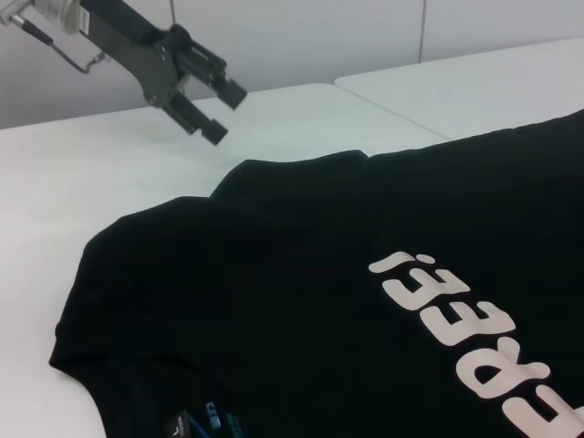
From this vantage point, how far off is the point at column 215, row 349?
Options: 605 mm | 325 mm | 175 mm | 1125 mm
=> 325 mm
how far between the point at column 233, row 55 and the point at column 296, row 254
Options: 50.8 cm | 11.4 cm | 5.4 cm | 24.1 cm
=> 50.8 cm
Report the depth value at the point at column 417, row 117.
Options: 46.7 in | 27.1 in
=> 27.1 in
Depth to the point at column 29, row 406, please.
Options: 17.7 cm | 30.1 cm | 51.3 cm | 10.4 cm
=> 30.1 cm
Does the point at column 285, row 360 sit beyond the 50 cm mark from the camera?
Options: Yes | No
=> No
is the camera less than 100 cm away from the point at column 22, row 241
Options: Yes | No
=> Yes
